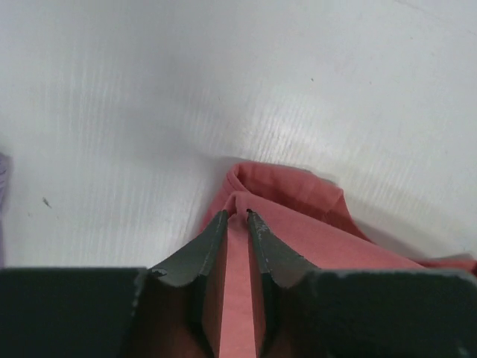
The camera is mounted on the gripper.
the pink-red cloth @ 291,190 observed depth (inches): 8
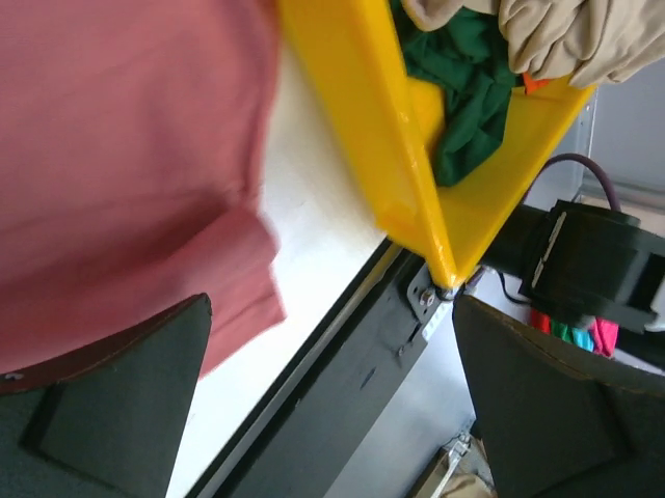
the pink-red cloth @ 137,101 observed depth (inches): 6
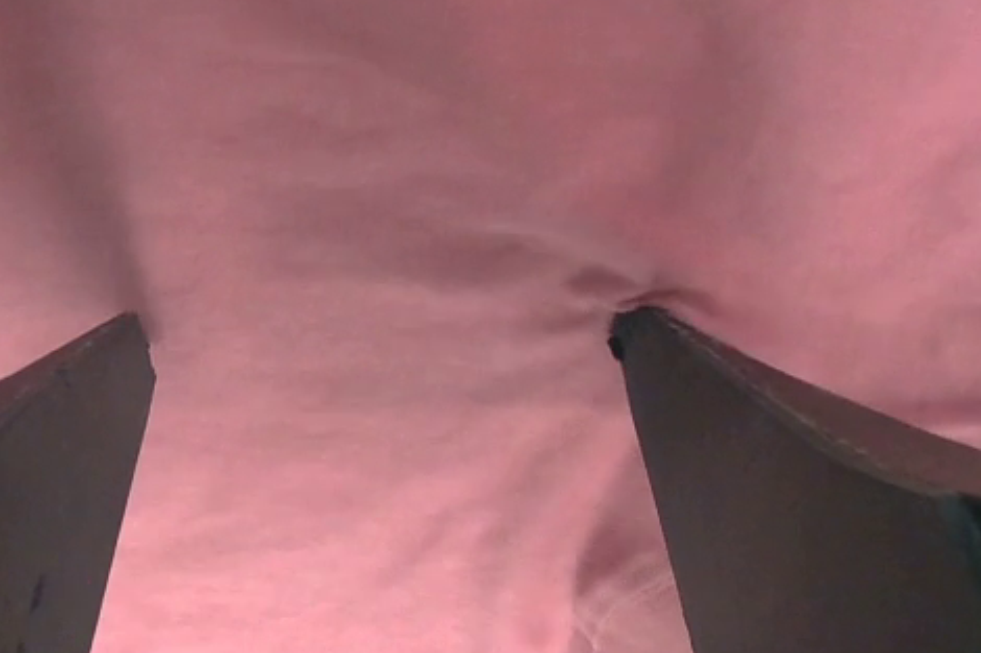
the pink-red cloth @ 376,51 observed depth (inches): 5
